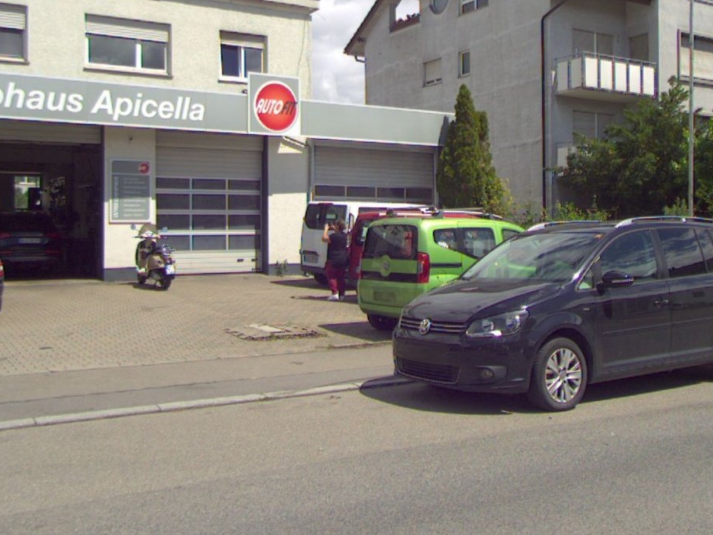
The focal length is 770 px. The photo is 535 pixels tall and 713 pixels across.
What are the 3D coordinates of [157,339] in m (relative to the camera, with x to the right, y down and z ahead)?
(-2.62, 0.90, 10.17)

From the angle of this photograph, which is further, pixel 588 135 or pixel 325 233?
pixel 588 135

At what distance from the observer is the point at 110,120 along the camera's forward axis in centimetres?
1783

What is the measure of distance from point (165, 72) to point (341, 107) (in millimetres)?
4717

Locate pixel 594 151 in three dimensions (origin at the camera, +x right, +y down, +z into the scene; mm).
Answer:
(7331, -3454, 23878)

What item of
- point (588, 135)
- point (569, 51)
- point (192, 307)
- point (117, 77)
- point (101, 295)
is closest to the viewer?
point (192, 307)

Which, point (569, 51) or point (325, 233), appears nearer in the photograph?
point (325, 233)

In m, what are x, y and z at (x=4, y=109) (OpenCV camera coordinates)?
(-7.42, -3.19, 15.93)

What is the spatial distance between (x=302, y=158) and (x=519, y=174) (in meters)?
9.78

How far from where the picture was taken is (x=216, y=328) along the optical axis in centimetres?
1142

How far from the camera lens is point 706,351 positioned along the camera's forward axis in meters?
7.91

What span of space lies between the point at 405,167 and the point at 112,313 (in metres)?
12.1

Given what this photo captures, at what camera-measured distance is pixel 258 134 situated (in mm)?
20310

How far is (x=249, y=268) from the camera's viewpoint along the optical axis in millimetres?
20123

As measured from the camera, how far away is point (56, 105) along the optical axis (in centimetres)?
1651

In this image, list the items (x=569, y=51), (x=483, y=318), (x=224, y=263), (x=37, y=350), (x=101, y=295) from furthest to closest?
(x=569, y=51)
(x=224, y=263)
(x=101, y=295)
(x=37, y=350)
(x=483, y=318)

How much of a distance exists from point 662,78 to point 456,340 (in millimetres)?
23704

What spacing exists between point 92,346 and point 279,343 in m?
2.37

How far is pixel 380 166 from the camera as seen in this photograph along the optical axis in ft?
73.0

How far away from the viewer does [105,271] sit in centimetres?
1808

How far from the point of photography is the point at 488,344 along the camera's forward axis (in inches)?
253

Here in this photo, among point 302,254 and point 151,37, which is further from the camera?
point 151,37

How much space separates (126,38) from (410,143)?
8769 millimetres
